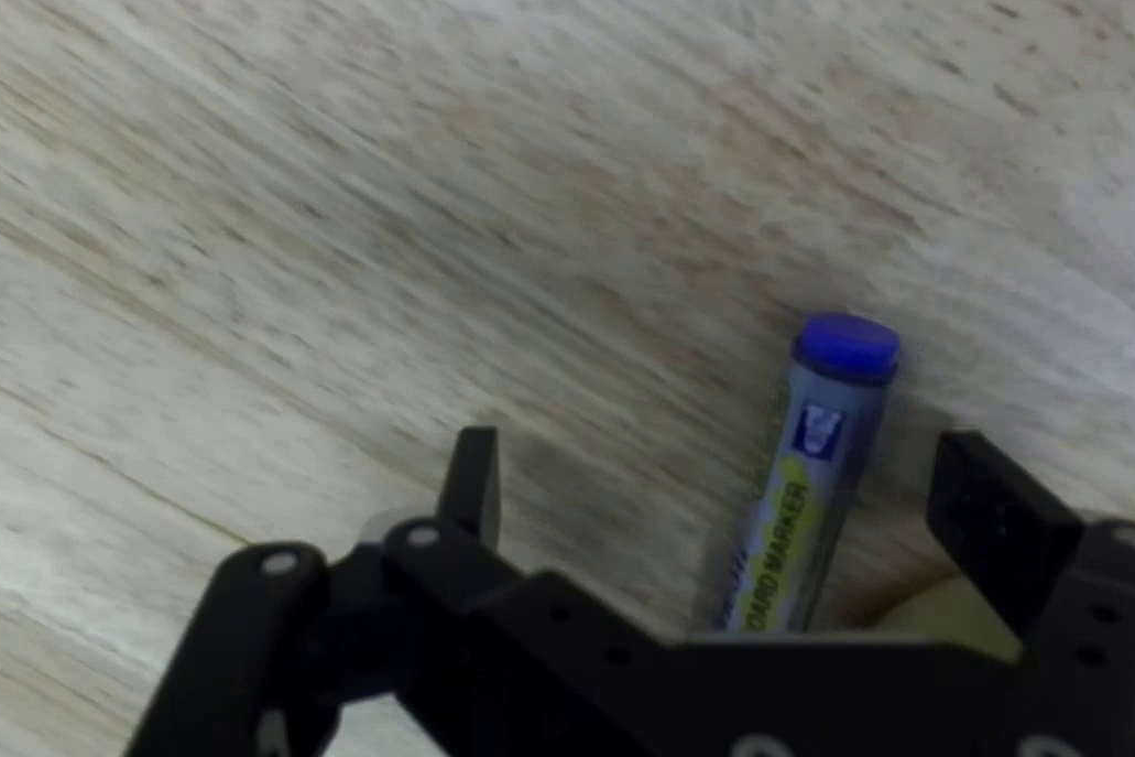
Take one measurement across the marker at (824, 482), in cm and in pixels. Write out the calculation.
True span ≈ 1.6 cm
Edge pixels: (771, 469), (855, 491)
Apparent span = √((855 - 771)² + (491 - 469)²) = 87 px
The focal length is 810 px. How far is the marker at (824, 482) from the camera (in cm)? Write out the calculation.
Depth = focal length × true span / apparent span = 810 × 1.6 / 87 = 14.9 cm
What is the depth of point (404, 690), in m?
0.115
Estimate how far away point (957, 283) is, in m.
0.148
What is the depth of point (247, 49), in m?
0.145
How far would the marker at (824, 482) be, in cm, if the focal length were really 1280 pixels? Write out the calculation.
Depth = focal length × true span / apparent span = 1280 × 1.6 / 87 = 23.5 cm
